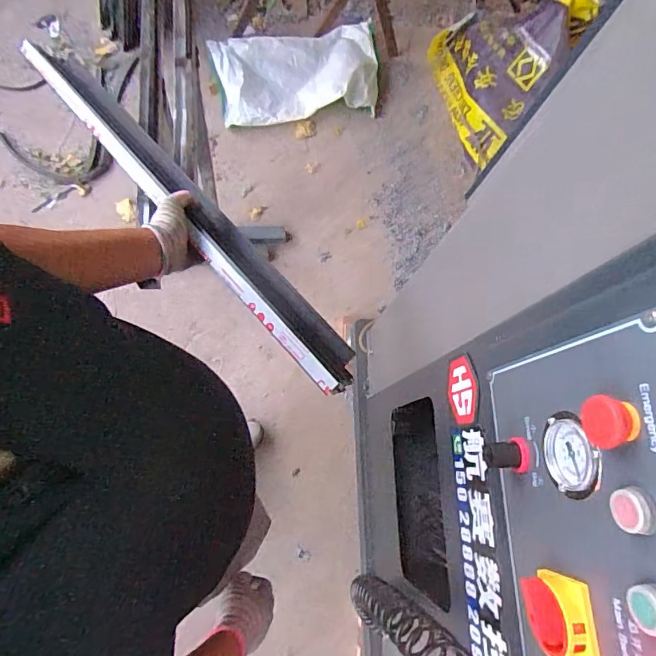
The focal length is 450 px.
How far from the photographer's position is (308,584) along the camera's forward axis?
4.671 ft

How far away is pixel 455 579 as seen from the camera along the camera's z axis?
2.776ft

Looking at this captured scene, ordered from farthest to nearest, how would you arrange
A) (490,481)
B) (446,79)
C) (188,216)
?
1. (446,79)
2. (188,216)
3. (490,481)

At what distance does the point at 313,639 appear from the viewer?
140.7 centimetres

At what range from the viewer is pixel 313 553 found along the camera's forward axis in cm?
143.4

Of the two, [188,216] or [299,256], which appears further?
[299,256]

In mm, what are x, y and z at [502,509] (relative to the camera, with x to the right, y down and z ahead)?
(214, 224, 557)

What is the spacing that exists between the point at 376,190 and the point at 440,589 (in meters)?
1.43

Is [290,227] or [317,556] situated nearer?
[317,556]

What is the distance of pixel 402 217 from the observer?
1816 mm

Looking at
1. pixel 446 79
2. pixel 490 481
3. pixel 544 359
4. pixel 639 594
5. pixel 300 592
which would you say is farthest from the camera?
pixel 446 79

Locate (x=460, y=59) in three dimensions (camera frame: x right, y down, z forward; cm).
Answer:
(56.8, -115.2, 194.1)

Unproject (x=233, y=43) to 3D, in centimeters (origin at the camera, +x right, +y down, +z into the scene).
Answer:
(-39.4, -119.2, 189.6)

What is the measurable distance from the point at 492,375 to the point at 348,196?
4.580 feet

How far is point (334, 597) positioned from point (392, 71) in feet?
6.66

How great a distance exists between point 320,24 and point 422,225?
1055 millimetres

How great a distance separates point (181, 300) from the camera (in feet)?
5.27

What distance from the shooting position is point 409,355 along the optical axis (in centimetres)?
132.0

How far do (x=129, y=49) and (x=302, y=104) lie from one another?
29.13 inches

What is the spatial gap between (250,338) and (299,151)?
0.80 m

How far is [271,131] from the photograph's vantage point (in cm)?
183.3

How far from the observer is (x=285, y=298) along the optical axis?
0.68 m

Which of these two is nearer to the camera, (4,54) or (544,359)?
(544,359)
